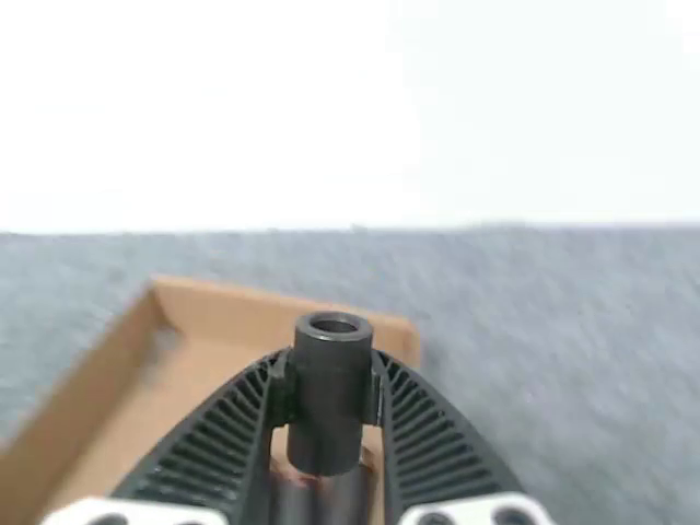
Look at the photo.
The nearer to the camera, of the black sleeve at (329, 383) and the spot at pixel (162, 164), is the black sleeve at (329, 383).
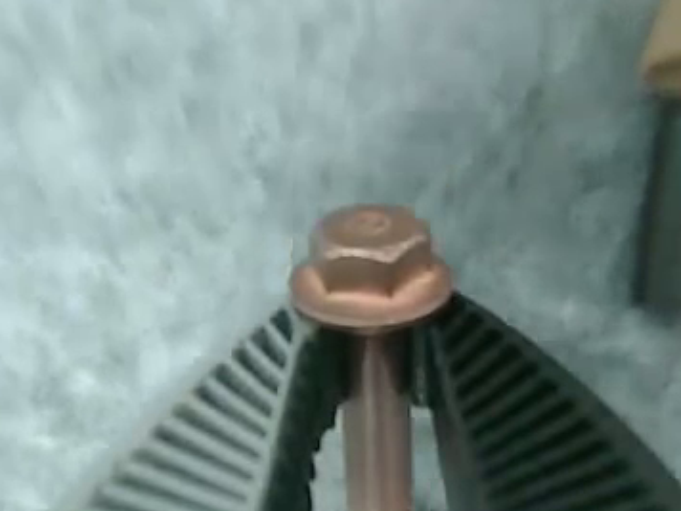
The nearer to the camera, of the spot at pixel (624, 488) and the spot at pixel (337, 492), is the spot at pixel (624, 488).
